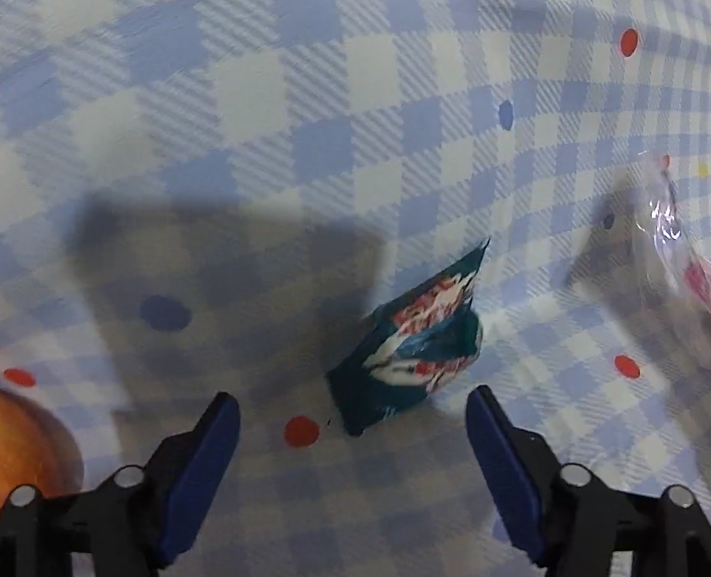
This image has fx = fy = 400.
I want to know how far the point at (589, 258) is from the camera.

It's 7.4 inches away.

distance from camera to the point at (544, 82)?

Around 4.9 inches.

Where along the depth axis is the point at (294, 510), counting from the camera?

About 4.8 inches.

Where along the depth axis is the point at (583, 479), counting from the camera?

About 2.7 inches.

